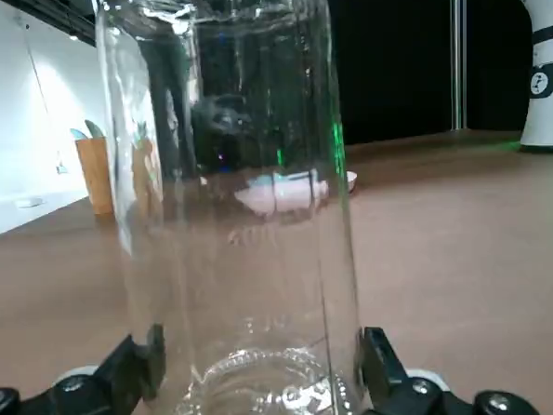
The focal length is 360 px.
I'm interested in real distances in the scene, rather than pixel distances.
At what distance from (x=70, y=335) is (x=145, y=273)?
0.167 meters

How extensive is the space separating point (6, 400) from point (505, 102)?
1.309m

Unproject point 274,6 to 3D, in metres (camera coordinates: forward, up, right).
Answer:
(0.106, 0.059, -0.001)

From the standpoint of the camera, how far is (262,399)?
0.115m

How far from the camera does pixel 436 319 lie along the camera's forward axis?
197 millimetres

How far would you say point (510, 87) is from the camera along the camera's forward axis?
105.5cm

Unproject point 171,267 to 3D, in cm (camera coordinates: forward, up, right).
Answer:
(11.5, -1.9, -3.3)

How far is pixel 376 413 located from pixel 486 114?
133.1cm

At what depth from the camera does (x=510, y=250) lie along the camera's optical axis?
26.8 cm

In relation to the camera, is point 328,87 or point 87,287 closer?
point 328,87

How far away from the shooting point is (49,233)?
0.549 m

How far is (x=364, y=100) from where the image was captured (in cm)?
125.0

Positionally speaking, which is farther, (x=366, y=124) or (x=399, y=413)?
(x=366, y=124)

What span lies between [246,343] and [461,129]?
140.2cm

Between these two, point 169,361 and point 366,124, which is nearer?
point 169,361

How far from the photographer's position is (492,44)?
1104 mm

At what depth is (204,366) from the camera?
0.118 meters

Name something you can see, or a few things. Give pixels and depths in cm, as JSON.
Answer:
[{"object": "jar", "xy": [227, 200], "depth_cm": 11.6}]
